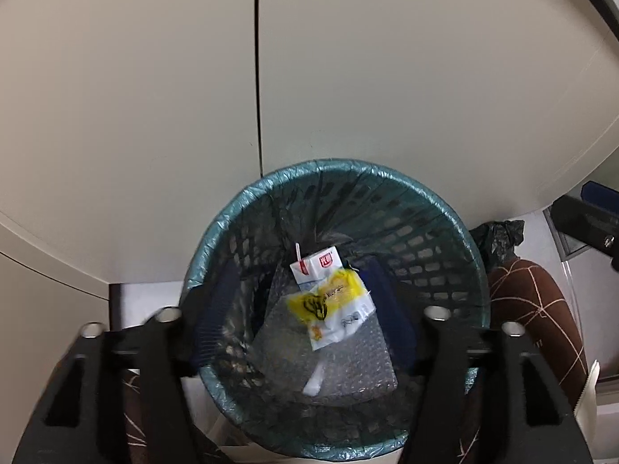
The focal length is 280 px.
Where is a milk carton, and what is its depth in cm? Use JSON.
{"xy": [317, 265], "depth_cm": 36.8}
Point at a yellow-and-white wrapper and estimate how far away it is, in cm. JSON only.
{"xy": [330, 304], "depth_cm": 33.2}
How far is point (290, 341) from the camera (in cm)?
32.4
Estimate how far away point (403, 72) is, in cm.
17.8
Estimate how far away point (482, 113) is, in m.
0.226
